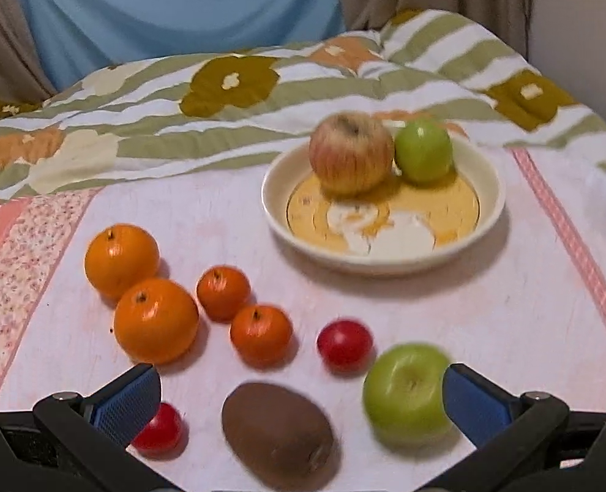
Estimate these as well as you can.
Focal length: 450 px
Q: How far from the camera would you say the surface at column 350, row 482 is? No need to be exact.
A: Around 22 cm.
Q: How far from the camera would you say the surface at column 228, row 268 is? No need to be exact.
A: Around 31 cm.
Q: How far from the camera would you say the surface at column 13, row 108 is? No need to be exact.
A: Around 135 cm.
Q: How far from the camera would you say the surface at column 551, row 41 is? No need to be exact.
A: Around 116 cm.
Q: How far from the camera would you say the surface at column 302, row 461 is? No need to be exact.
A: Around 20 cm.
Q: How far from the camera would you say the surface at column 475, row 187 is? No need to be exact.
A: Around 37 cm.
